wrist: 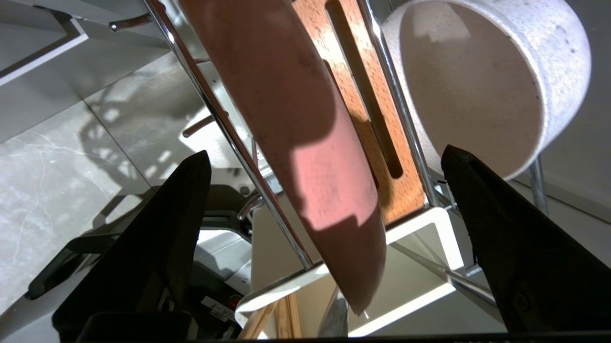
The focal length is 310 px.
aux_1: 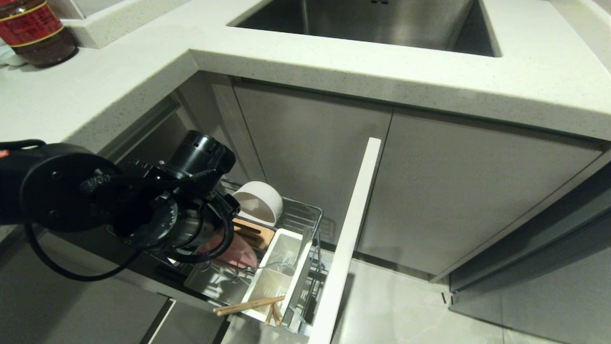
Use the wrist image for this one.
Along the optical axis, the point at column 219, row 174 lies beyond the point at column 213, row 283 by fourteen centimetres.
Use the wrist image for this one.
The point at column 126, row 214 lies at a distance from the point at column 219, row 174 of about twenty-six centimetres.
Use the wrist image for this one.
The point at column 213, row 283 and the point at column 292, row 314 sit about forty centimetres from each other.
